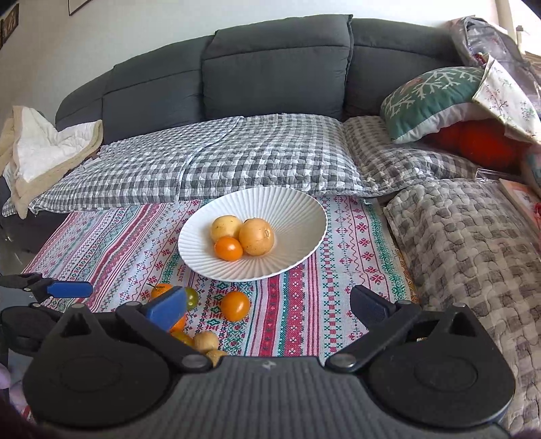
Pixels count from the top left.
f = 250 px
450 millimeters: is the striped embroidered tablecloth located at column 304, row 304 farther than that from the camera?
no
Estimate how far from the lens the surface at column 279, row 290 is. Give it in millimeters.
294
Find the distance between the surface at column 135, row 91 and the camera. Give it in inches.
36.9
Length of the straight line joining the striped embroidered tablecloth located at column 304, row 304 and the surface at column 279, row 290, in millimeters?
36
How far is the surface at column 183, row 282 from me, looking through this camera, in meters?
0.332
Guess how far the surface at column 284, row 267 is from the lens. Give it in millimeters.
276
